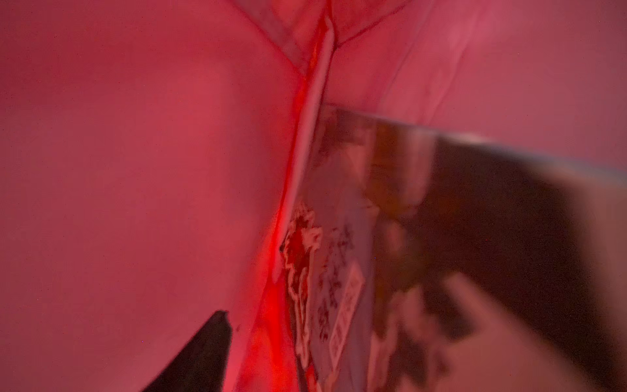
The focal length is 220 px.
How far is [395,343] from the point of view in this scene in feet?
0.238

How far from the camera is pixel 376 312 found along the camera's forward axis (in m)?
0.100

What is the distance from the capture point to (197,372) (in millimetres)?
67

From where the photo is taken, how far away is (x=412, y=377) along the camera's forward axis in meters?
0.061

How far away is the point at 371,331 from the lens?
100 millimetres

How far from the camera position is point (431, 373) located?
0.075 meters

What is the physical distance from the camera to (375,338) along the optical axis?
9.7cm

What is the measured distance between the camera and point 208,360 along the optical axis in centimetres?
7.4

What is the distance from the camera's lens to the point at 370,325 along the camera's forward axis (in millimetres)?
101
